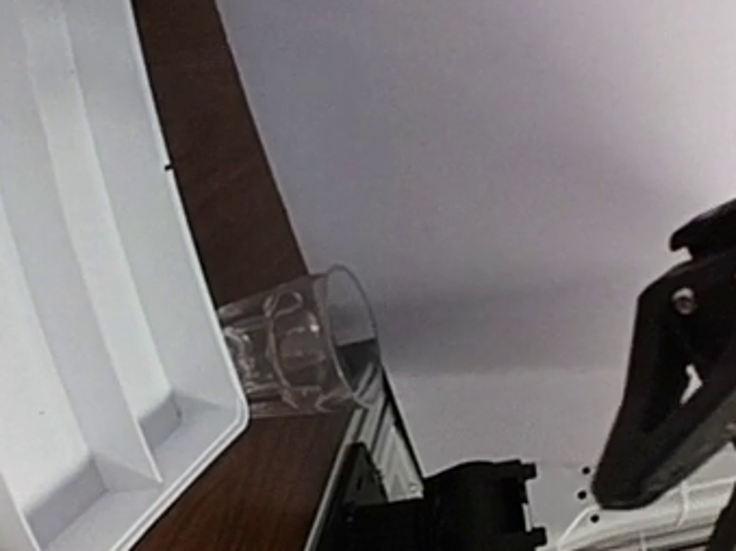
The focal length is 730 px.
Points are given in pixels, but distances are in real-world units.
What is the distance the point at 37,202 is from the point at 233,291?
20.9cm

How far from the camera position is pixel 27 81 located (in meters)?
0.275

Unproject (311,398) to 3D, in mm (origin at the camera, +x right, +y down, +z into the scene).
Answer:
(-32, 68, 403)

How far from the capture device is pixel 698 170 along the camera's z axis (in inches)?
22.34

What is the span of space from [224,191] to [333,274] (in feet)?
0.435

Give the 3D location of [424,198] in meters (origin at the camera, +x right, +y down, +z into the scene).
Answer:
(0.048, -0.066, 0.626)

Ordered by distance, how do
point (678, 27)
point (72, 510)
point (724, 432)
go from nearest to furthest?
1. point (724, 432)
2. point (72, 510)
3. point (678, 27)

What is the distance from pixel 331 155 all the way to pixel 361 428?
0.238 metres

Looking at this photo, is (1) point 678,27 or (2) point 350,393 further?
(1) point 678,27

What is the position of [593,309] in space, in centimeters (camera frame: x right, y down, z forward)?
(20.1, 3.0, 63.1)

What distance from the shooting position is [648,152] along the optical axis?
1.877 ft

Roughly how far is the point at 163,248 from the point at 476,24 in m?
0.337

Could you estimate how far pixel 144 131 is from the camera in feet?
1.147

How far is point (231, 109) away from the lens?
1.762 feet

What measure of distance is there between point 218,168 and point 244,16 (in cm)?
17.7

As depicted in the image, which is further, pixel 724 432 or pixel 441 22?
pixel 441 22

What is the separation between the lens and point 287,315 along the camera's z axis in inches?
15.74

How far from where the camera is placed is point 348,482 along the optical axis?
55.7cm

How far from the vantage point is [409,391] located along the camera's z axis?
27.47 inches

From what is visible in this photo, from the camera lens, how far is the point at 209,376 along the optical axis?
0.368 m

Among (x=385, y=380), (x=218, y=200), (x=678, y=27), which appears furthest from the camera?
(x=385, y=380)

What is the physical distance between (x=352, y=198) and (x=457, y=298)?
129mm

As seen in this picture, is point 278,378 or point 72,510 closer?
point 72,510
